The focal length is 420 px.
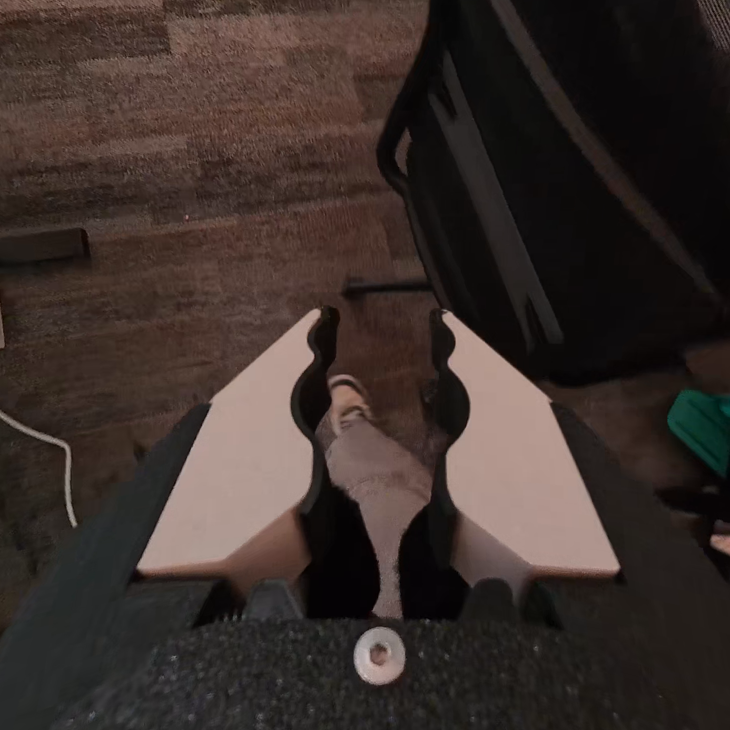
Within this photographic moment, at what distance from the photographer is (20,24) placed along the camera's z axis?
121.5 centimetres

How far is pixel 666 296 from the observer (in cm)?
30.5

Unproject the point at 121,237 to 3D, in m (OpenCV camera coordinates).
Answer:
(-0.645, -0.343, 1.172)

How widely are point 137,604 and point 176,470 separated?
24 millimetres

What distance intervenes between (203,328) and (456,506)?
3.885 feet

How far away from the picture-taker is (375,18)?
1.320 meters

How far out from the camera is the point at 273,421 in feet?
0.297

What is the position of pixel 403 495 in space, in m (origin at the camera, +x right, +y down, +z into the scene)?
(0.039, 0.127, 0.413)

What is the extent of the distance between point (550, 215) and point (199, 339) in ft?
3.186

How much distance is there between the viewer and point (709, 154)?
17.6cm

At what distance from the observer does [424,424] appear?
1184 mm

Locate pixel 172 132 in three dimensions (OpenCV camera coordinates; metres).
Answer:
(-0.534, -0.654, 1.218)

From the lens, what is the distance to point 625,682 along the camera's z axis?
0.046 m

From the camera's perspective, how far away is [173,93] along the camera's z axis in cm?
123.1

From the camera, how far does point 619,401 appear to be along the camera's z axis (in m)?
1.244

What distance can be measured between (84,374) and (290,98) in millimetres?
961

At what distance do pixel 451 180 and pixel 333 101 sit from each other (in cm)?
86.3
